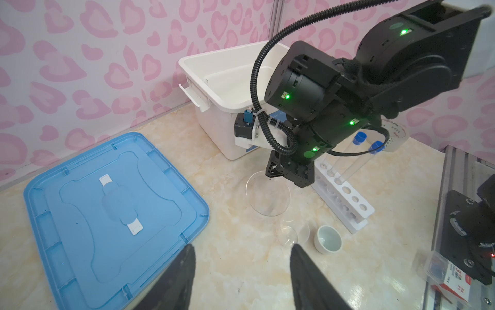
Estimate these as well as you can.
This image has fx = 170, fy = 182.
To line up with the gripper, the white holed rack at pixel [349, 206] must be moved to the left in this image.
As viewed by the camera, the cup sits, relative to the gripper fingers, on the right.
